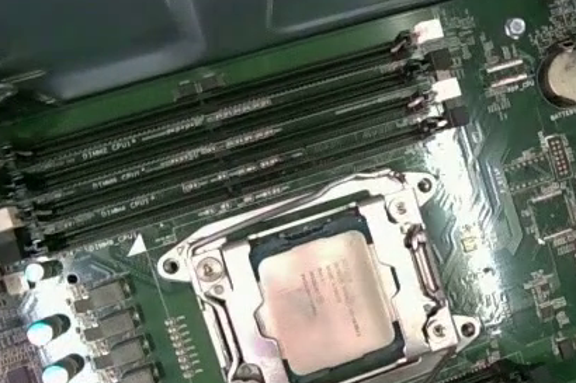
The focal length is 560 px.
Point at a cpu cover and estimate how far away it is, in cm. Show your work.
Pixel: (415, 258)
Edge pixels: (211, 339), (434, 264)
Size in the image = √((434 - 211)² + (339 - 264)²) = 235 px
Real size ≈ 8.2 cm
Depth = focal length × real size / size in the image = 560 × 8.2 / 235 = 19.5 cm
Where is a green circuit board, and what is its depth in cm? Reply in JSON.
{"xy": [555, 243], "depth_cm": 21.3}
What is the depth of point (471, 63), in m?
0.207
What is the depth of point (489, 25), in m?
0.208
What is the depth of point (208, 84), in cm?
19.2
